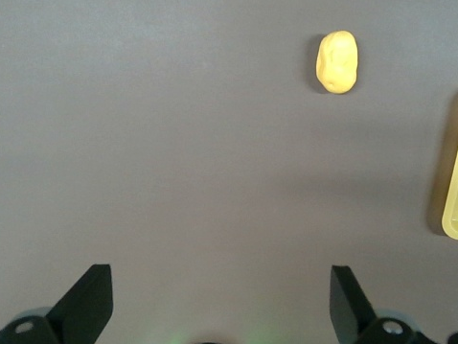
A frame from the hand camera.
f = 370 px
Q1. How far does the TCP still need to travel forward to reach the level of the potato?
A1. 36.7 cm.

Q2. What vertical offset, in the gripper frame, lies between the potato and the gripper's approach axis?
A2. Up 15.3 cm.

Q3. How far across, left or right, is the potato from the jaws?
A3. Right 14.0 cm.

